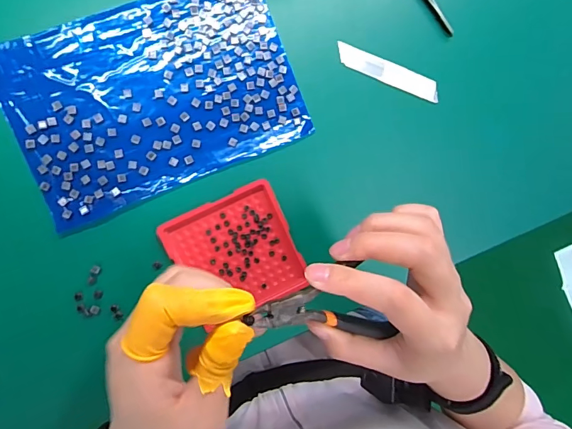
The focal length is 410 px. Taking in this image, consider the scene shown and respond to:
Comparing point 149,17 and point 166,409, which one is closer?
point 166,409

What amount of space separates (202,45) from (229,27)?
0.03m

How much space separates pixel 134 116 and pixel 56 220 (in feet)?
0.34

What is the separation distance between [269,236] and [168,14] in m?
0.20

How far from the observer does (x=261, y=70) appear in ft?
1.14

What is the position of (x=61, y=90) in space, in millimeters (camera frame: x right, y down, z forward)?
(-182, -100, 328)

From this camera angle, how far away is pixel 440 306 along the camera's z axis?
0.686 feet

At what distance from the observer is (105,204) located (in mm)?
334

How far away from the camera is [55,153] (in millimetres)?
327

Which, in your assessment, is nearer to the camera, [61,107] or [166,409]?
[166,409]

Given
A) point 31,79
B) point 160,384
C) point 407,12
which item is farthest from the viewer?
point 407,12

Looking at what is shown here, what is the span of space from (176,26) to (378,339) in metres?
0.29

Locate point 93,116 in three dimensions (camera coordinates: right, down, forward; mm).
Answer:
(-157, -80, 331)

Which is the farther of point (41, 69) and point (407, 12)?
point (407, 12)

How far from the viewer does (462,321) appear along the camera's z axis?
0.21 metres

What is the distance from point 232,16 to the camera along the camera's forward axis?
1.127 ft

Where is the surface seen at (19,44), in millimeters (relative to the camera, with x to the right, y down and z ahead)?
(-209, -134, 319)

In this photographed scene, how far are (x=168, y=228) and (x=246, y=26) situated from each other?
0.18m

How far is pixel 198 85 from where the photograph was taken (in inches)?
13.46

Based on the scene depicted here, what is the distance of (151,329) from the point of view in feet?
0.56

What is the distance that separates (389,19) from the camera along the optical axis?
0.38 metres

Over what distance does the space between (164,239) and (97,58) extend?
0.515 ft

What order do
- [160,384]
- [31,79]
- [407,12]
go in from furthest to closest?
[407,12] > [31,79] > [160,384]
